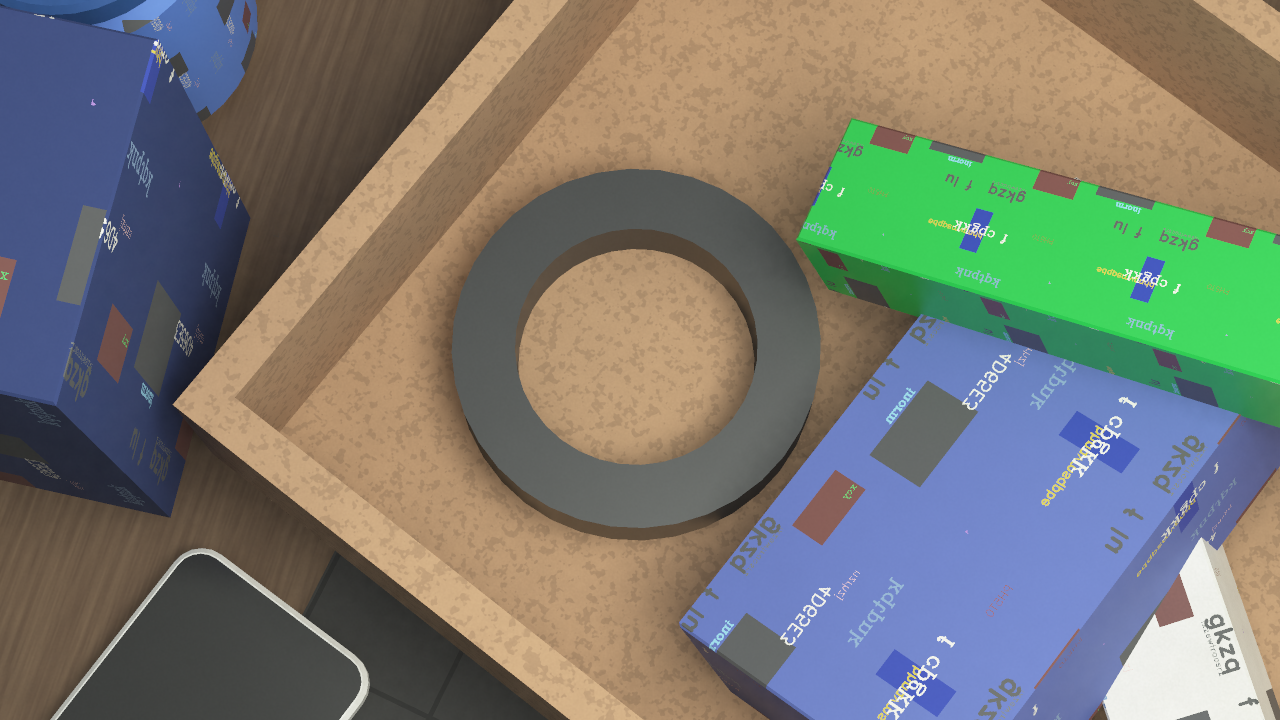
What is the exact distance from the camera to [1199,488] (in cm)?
76.3

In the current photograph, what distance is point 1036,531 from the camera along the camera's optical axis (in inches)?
29.93

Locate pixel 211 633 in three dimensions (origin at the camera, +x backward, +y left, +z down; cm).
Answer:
(-82.9, 13.4, 8.5)

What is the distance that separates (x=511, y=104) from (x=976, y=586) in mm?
211

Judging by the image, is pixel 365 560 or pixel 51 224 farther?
pixel 365 560

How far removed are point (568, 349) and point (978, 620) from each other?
0.575 feet

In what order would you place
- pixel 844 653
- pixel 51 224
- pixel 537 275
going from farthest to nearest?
1. pixel 537 275
2. pixel 844 653
3. pixel 51 224

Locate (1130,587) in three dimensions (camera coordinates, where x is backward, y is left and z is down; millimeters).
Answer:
(-760, -140, 65)

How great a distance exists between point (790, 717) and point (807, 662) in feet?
0.089

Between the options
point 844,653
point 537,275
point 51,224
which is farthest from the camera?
point 537,275

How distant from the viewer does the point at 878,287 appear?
0.794m

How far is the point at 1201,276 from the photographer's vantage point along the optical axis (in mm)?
738

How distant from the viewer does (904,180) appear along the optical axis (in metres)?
0.781

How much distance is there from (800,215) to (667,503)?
0.365 ft

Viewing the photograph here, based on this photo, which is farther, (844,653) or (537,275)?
(537,275)

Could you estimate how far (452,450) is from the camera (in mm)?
849

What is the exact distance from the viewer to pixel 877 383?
0.794 metres

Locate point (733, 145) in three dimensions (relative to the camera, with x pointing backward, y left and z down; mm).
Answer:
(-872, -31, -70)

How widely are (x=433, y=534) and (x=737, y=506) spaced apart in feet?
0.317

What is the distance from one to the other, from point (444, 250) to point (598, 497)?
0.336 ft

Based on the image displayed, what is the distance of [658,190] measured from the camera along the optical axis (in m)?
0.844

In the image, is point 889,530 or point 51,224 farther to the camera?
point 889,530

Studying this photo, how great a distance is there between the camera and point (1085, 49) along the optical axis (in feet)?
2.887
